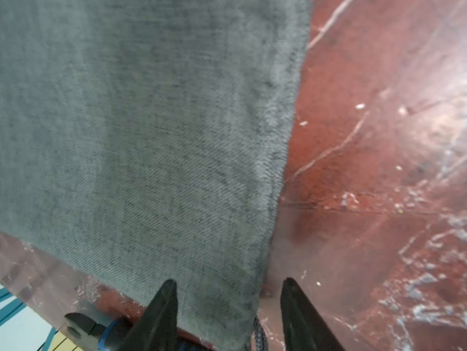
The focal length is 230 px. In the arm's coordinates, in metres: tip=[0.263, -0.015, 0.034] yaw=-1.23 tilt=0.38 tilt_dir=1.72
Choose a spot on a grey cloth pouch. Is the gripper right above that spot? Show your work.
Grey cloth pouch: pixel (101, 72)
Spot straight below the gripper: (237, 267)
Error right in the picture ≈ -0.059 m
Error up in the picture ≈ 0.076 m
Picture right, in the arm's axes = (cos(yaw), sin(yaw)) = (cos(-1.23), sin(-1.23)) = (0.334, -0.942)
Picture up, in the arm's axes = (-sin(yaw), cos(yaw)) = (0.942, 0.334)
Move = error right × picture right + error up × picture up = -0.059 × (0.334, -0.942) + 0.076 × (0.942, 0.334) = (0.052, 0.081) m
Target = tip + move = (0.263, -0.015) + (0.052, 0.081) = (0.315, 0.066) m
Length of the move = √(0.052² + 0.081²) = 0.096 m
Lined up (within 0.02 m)? 0.096 ≥ 0.02, so no
